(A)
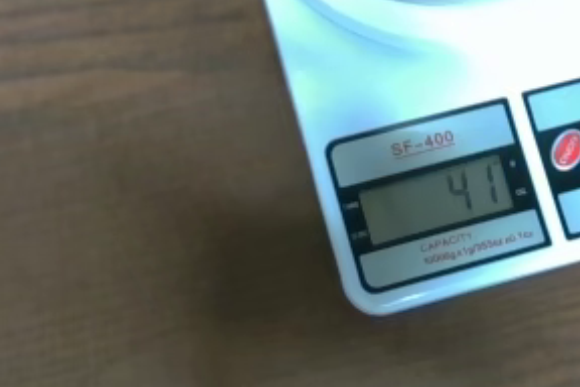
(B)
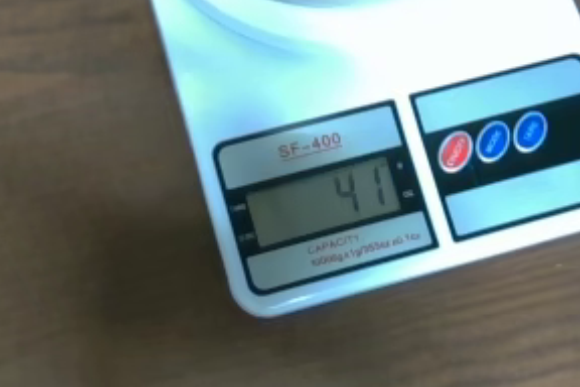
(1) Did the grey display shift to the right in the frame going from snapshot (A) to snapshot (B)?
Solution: No
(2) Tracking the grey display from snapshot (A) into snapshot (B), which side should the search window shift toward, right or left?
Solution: Left
